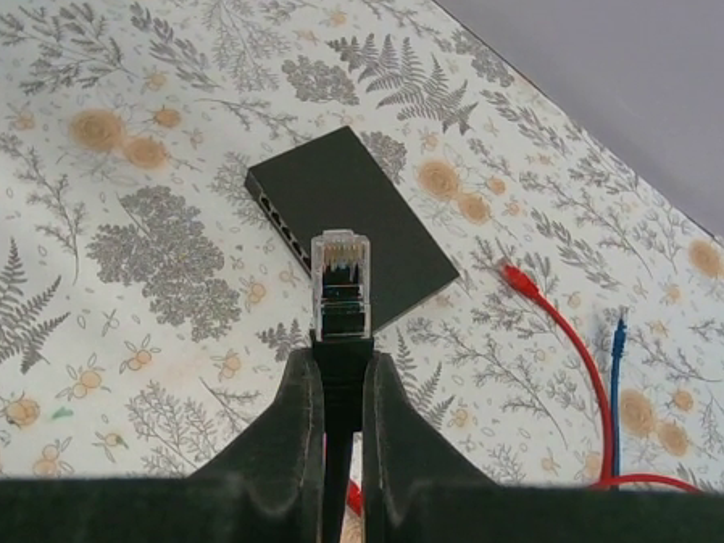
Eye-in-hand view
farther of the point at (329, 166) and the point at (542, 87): point at (542, 87)
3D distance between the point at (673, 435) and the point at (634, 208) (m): 0.226
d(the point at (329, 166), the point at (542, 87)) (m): 0.300
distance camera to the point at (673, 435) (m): 0.537
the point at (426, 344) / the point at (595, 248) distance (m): 0.210
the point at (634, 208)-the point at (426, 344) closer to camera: point at (426, 344)
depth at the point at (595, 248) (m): 0.597
